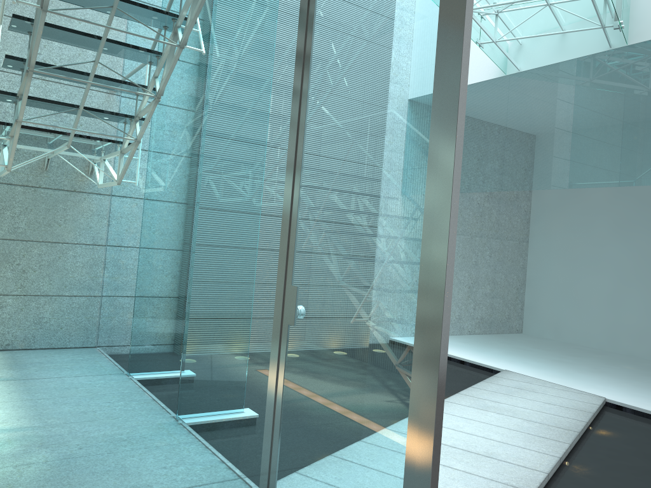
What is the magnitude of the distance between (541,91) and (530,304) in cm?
346

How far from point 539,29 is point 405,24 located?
373cm

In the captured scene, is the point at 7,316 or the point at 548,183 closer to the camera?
the point at 7,316

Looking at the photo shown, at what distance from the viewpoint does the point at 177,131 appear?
328 cm

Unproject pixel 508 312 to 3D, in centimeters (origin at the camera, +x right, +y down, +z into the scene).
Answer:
(237, 114, 730)

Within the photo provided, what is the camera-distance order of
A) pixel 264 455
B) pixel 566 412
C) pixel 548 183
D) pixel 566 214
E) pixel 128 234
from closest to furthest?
1. pixel 264 455
2. pixel 566 412
3. pixel 128 234
4. pixel 548 183
5. pixel 566 214

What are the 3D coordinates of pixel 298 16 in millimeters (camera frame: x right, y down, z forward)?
(-106, -811, 2201)

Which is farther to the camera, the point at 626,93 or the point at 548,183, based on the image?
the point at 548,183

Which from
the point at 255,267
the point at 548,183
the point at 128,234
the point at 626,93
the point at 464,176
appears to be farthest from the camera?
the point at 464,176

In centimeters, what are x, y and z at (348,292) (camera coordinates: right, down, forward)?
(7, 21, 177)

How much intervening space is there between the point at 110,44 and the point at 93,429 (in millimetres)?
1964

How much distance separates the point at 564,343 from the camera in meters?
6.83

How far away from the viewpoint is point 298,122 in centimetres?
211

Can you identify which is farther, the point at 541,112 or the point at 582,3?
the point at 541,112

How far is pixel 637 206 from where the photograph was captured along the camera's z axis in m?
6.36

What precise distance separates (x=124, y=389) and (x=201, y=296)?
41.9 inches

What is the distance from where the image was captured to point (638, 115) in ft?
13.6

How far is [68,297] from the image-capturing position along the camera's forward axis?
434cm

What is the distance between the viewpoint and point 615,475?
2784 mm

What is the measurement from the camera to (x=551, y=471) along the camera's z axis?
8.62 ft

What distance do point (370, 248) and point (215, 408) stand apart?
4.21 feet

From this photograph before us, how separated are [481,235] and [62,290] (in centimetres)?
478

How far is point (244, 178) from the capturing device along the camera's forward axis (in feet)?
8.12
